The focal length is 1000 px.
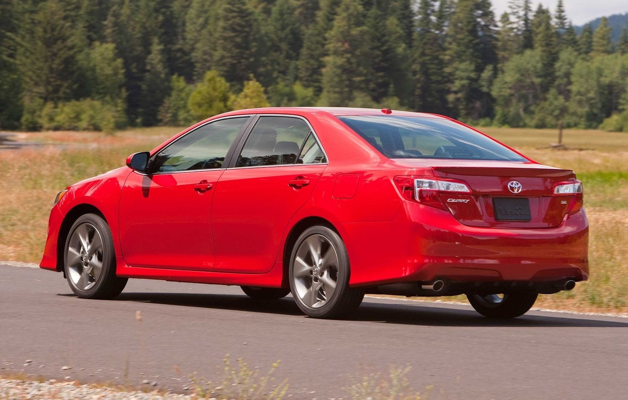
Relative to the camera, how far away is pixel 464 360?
18.8 ft

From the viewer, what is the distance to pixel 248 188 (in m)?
7.86

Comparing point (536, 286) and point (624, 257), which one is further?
point (624, 257)

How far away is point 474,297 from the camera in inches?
327

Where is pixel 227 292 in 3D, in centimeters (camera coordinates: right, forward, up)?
(-88, 1022, -95)

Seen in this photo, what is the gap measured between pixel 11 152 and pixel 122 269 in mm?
31466

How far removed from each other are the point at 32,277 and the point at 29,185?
47.4ft

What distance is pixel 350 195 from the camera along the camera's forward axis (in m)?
7.11

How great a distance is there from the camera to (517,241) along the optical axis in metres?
6.91

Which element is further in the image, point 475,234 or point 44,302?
point 44,302

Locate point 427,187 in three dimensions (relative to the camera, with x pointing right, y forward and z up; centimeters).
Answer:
(76, 677, 8)

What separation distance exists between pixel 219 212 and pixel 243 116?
0.86 meters

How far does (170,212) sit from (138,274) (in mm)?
646

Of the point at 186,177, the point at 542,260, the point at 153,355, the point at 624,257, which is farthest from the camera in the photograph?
the point at 624,257

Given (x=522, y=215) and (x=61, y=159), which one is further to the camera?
(x=61, y=159)

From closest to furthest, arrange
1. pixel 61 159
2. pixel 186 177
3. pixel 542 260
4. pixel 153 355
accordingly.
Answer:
1. pixel 153 355
2. pixel 542 260
3. pixel 186 177
4. pixel 61 159

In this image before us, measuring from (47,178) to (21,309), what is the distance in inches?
764

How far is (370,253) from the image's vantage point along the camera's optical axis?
6.97 m

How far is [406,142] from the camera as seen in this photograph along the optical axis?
24.5 feet

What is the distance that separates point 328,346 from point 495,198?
1669 millimetres

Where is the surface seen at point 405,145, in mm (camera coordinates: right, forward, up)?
(677, 7406, 400)

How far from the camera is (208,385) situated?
486cm

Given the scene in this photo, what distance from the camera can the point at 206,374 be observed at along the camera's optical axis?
17.3 feet
